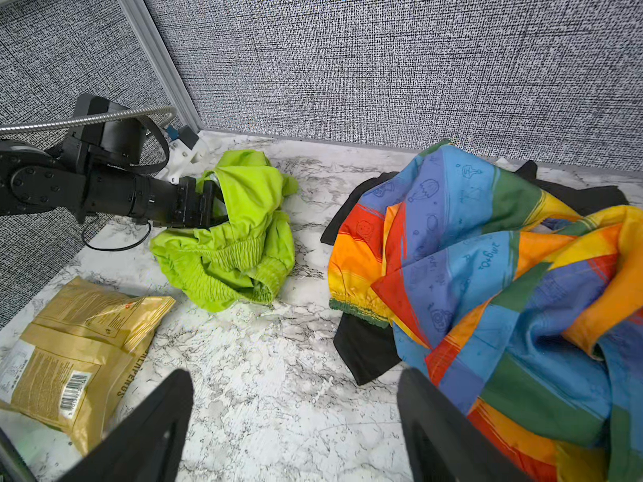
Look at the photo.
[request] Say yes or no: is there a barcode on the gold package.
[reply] Yes, there is.
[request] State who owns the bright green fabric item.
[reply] The photo can't tell who owns it.
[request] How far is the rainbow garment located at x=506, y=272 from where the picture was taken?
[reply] 26.3 cm
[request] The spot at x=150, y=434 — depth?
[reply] 6.7 cm
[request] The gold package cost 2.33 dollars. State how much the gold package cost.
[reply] The gold package cost 2.33 dollars.
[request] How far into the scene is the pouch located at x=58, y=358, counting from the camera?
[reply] 32.2 cm
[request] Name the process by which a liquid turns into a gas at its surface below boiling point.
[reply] Evaporation.
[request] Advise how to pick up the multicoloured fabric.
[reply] Pinch a raised fold and lift gently.
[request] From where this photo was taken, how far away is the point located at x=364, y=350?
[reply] 35.5 cm
